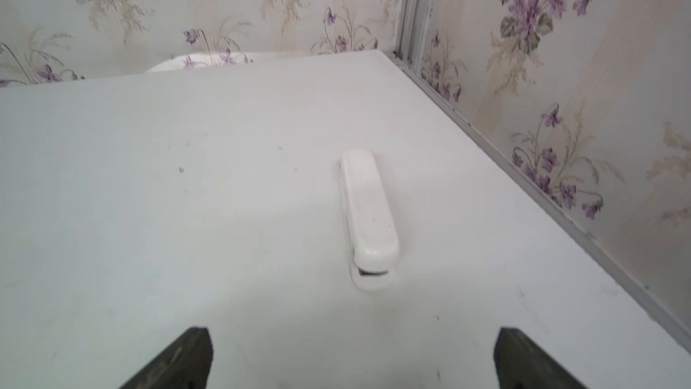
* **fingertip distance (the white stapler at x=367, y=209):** 11 centimeters.
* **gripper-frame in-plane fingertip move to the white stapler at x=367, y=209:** 1 centimeter right / 2 centimeters down.
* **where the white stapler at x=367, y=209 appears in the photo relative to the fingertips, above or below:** Above.
